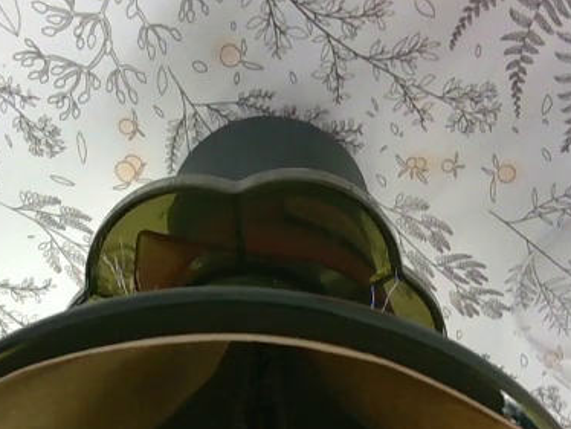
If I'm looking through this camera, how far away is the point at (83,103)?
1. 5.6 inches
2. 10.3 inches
2

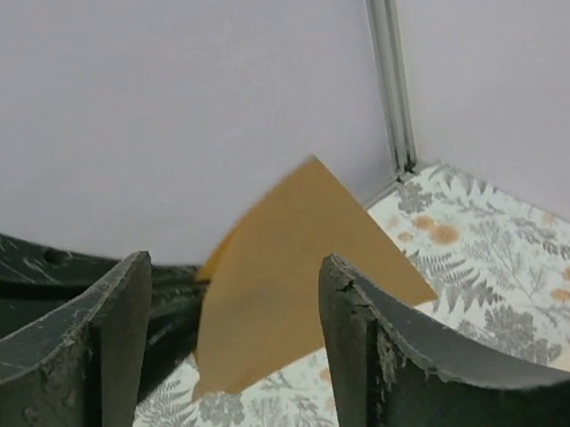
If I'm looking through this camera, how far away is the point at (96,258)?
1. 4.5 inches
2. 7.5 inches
2

